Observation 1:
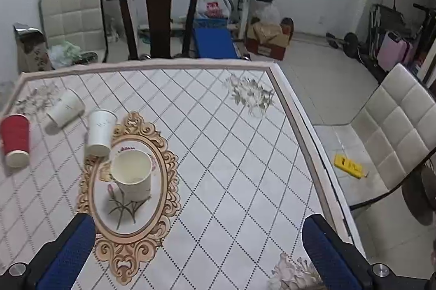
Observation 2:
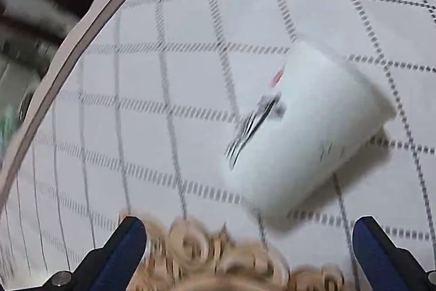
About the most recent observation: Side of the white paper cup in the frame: right.
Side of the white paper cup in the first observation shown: left.
